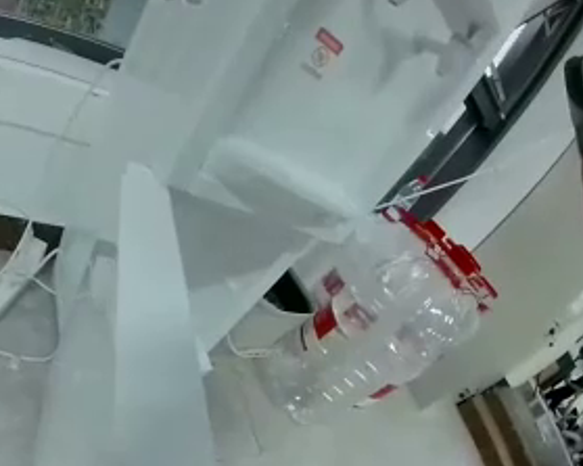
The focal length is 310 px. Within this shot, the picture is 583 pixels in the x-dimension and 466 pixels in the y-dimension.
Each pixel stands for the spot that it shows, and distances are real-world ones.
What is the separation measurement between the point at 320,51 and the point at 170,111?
150mm

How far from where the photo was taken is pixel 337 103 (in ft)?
1.175

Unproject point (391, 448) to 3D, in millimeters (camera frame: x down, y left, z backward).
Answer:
(676, -391, -961)

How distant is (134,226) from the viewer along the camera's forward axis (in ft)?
0.628

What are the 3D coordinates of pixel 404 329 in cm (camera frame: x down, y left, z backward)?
(17.9, -23.2, -64.7)

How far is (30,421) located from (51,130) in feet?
1.623

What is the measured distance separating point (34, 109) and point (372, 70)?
0.488 meters

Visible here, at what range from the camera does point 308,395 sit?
2.381ft

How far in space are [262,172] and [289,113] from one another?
0.079m

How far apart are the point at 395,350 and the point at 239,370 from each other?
355 millimetres

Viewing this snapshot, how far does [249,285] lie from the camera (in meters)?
0.540

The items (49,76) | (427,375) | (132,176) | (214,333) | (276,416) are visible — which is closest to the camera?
(132,176)

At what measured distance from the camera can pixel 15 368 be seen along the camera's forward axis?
336 millimetres

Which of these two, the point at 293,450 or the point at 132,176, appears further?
the point at 293,450

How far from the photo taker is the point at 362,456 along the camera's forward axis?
0.815m

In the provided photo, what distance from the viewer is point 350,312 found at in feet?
2.284

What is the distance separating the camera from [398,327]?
0.651 metres

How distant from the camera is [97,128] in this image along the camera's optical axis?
18.51 inches

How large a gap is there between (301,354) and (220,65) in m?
0.626

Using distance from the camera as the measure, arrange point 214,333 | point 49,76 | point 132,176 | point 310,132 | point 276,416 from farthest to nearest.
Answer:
point 276,416, point 214,333, point 49,76, point 310,132, point 132,176

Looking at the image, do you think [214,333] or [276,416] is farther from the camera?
[276,416]

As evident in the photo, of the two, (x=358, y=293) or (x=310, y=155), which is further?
(x=358, y=293)

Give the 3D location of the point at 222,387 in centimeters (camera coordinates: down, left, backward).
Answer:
(34.0, 13.5, -64.0)
